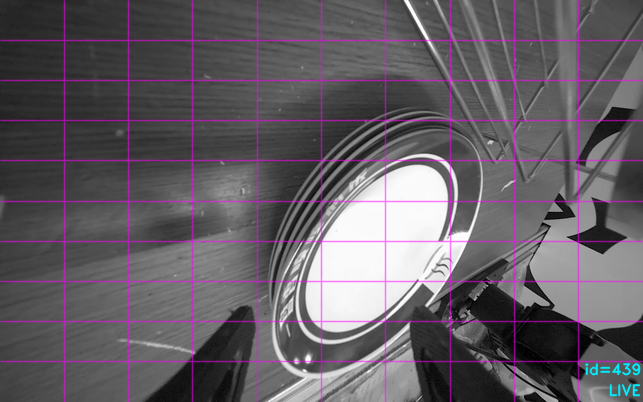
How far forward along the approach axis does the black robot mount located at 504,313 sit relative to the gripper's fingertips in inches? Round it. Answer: around 7 inches
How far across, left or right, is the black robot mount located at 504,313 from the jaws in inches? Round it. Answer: right: 11 inches
